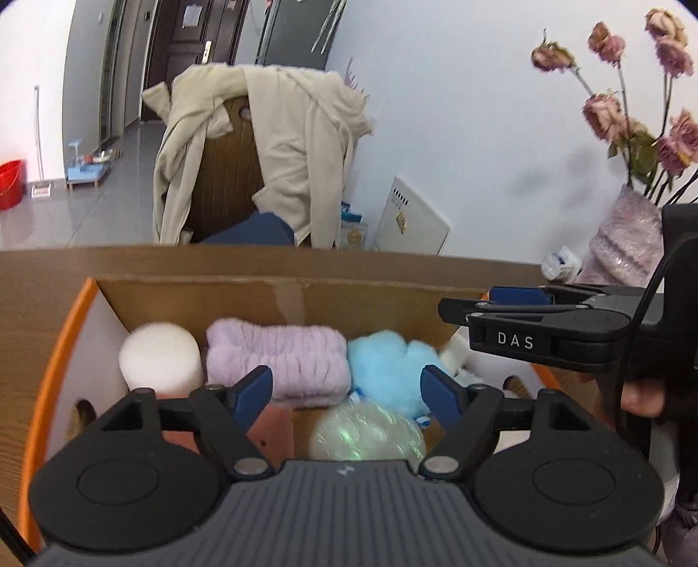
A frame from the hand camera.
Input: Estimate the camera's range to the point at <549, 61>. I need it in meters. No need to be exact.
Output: 0.36 meters
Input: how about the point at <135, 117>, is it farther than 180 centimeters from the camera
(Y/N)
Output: Y
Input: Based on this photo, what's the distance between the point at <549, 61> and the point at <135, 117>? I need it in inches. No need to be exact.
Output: 175 inches
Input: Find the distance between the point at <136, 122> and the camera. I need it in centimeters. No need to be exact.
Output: 313 centimeters
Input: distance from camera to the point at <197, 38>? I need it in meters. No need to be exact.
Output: 2.81 meters
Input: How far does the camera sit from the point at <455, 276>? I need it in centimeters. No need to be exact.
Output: 44 centimeters
